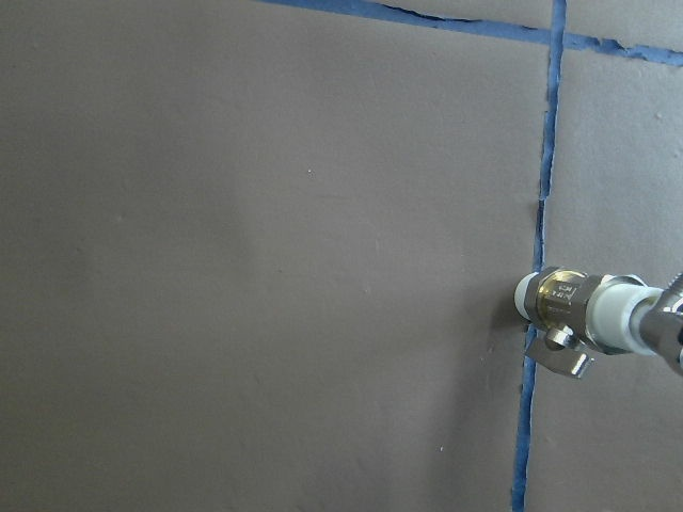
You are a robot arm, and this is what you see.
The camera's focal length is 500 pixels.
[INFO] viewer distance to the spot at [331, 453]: 309 millimeters
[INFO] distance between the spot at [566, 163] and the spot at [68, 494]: 367 millimeters
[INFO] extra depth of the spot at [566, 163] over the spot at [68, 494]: 46 millimeters
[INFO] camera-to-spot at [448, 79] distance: 313 millimeters
